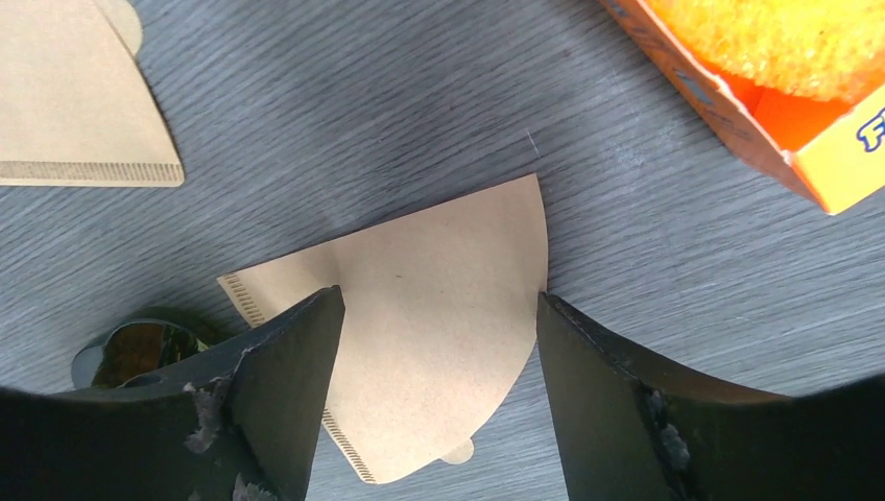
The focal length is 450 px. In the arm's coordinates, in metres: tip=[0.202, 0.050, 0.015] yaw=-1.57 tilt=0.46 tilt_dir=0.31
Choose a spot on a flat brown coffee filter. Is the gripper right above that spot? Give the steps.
Flat brown coffee filter: at (417, 261)
Spot straight below the gripper: (439, 293)
Error right in the picture ≈ -0.007 m
Error up in the picture ≈ 0.012 m
Picture right, in the arm's axes = (cos(yaw), sin(yaw)) = (cos(-1.57), sin(-1.57)) = (0.001, -1.000)
Picture up, in the arm's axes = (-sin(yaw), cos(yaw)) = (1.000, 0.001)
Move = error right × picture right + error up × picture up = -0.007 × (0.001, -1.000) + 0.012 × (1.000, 0.001) = (0.012, 0.007) m
Target = tip + move = (0.202, 0.050) + (0.012, 0.007) = (0.214, 0.057) m
Distance to move = √(0.012² + 0.007²) = 0.014 m
Lined up (within 0.02 m)? 0.014 < 0.02, so yes
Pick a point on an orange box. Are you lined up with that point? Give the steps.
Orange box: at (772, 94)
Spot straight below the gripper: (439, 293)
Error right in the picture ≈ 0.068 m
Error up in the picture ≈ 0.071 m
Picture right, in the arm's axes = (cos(yaw), sin(yaw)) = (cos(-1.57), sin(-1.57)) = (0.001, -1.000)
Picture up, in the arm's axes = (-sin(yaw), cos(yaw)) = (1.000, 0.001)
Move = error right × picture right + error up × picture up = 0.068 × (0.001, -1.000) + 0.071 × (1.000, 0.001) = (0.071, -0.068) m
Target = tip + move = (0.202, 0.050) + (0.071, -0.068) = (0.273, -0.018) m
Distance to move = √(0.071² + (-0.068)²) = 0.098 m
Lined up (within 0.02 m)? 0.098 ≥ 0.02, so no
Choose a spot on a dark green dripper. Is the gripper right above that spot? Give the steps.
Dark green dripper: at (136, 350)
Spot straight below the gripper: (439, 293)
Error right in the picture ≈ -0.106 m
Error up in the picture ≈ -0.021 m
Picture right, in the arm's axes = (cos(yaw), sin(yaw)) = (cos(-1.57), sin(-1.57)) = (0.001, -1.000)
Picture up, in the arm's axes = (-sin(yaw), cos(yaw)) = (1.000, 0.001)
Move = error right × picture right + error up × picture up = -0.106 × (0.001, -1.000) + (-0.021) × (1.000, 0.001) = (-0.021, 0.106) m
Target = tip + move = (0.202, 0.050) + (-0.021, 0.106) = (0.181, 0.156) m
Distance to move = √((-0.021)² + 0.106²) = 0.108 m
Lined up (within 0.02 m)? 0.108 ≥ 0.02, so no
